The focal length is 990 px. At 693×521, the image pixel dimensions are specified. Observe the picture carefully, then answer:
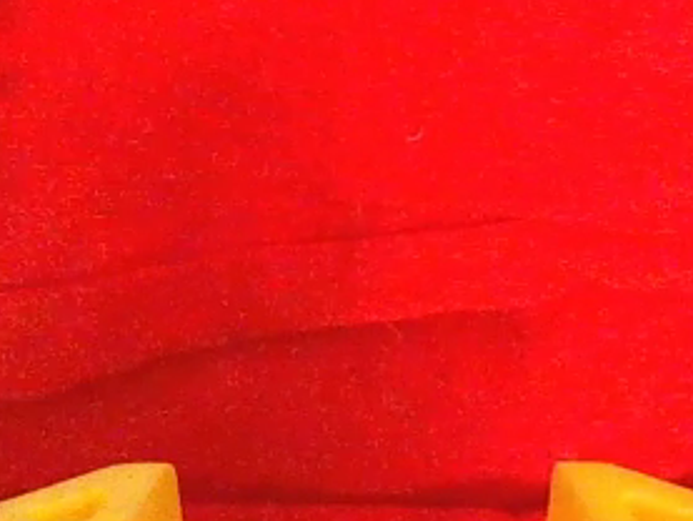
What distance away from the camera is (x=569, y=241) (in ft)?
0.439

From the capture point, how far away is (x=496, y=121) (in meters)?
0.132

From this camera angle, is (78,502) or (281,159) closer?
(78,502)

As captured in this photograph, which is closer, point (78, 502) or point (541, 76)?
point (78, 502)

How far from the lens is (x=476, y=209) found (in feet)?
0.433

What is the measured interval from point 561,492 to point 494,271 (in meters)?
0.047

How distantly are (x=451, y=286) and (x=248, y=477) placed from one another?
0.119 ft

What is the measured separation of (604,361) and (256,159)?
5.4cm

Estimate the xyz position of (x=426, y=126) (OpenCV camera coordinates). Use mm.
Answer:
(11, -18, 131)

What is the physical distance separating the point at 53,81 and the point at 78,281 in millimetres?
26

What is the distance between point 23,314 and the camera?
124 mm

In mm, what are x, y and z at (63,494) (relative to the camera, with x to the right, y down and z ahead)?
(-24, 19, 85)

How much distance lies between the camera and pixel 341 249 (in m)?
0.130

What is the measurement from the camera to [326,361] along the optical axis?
0.132 metres

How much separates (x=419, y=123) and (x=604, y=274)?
3.3 cm

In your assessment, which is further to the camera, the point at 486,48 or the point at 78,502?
the point at 486,48

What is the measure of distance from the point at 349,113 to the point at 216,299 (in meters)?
0.030

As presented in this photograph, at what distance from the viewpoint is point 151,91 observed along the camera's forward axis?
0.414 ft

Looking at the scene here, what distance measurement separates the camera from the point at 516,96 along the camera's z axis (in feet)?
0.434

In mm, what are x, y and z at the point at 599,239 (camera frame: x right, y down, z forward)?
(35, -3, 134)

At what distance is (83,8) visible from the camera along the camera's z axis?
4.90 inches
